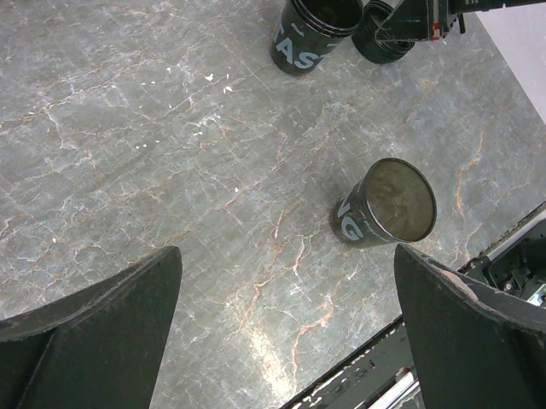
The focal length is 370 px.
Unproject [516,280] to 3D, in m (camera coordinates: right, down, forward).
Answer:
(0.342, 0.107, 0.497)

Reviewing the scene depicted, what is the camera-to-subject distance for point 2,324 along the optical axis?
0.080 m

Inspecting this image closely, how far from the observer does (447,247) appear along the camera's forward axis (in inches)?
19.20

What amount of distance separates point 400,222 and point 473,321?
0.910 feet

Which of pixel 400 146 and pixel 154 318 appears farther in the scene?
pixel 400 146

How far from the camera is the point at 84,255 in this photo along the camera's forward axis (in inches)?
13.04

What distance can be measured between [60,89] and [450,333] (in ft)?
1.324

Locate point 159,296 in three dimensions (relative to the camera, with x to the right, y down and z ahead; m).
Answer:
(-0.038, 0.031, 0.125)

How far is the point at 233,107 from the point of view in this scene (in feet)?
1.426

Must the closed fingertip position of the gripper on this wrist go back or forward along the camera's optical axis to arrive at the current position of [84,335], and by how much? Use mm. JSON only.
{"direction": "back", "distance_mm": 69}

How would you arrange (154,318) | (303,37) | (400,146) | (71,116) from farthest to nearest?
(400,146) > (303,37) > (71,116) > (154,318)

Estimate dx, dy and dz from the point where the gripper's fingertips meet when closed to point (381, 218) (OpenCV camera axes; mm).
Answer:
(97, -6, 192)

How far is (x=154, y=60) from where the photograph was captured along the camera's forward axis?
1.367ft

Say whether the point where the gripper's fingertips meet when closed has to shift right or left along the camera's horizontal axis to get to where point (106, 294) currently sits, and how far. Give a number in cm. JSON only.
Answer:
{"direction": "left", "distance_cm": 4.8}

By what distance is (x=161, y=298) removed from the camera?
12.7cm

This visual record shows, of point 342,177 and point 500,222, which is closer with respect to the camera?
point 342,177

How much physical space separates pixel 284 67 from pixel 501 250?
404 millimetres

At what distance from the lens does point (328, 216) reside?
17.13 inches

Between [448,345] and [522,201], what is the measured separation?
23.87 inches

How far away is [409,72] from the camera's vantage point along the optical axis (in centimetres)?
57.4

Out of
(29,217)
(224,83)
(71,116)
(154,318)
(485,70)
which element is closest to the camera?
(154,318)

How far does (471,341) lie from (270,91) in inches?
16.53

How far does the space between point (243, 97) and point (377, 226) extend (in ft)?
0.736

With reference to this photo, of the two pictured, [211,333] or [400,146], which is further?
[400,146]

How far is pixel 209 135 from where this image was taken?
411 millimetres

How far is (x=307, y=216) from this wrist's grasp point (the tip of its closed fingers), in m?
0.277

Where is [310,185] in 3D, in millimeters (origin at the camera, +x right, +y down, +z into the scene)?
(45, -23, 439)
